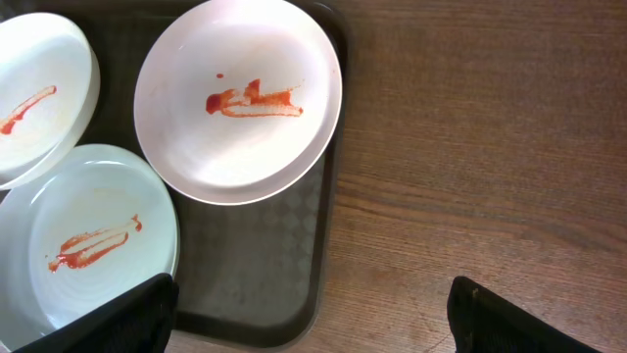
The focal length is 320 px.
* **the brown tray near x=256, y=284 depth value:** 10.6 inches
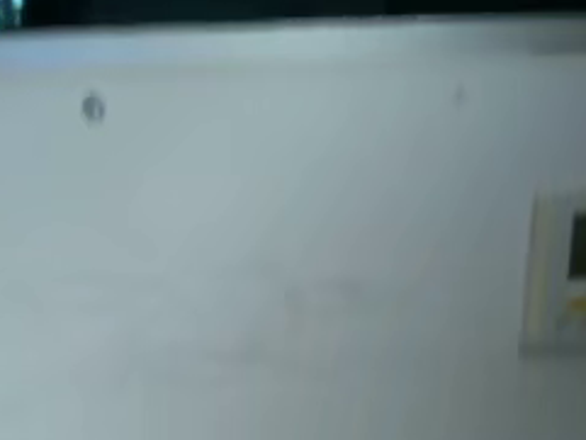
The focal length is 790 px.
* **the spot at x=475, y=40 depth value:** 25.6 inches
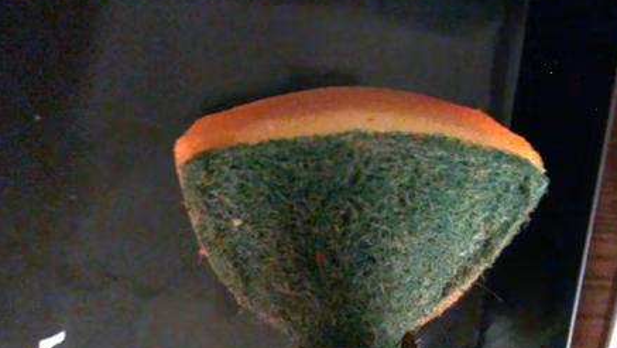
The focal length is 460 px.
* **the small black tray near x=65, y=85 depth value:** 5.3 inches
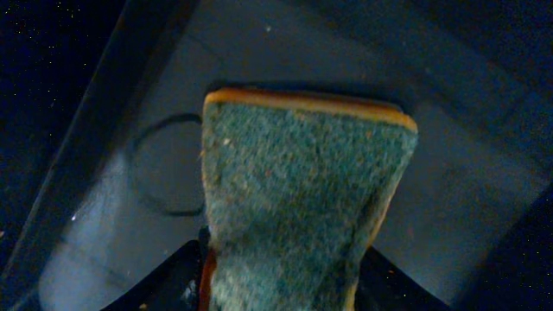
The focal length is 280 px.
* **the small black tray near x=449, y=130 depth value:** 3.7 inches
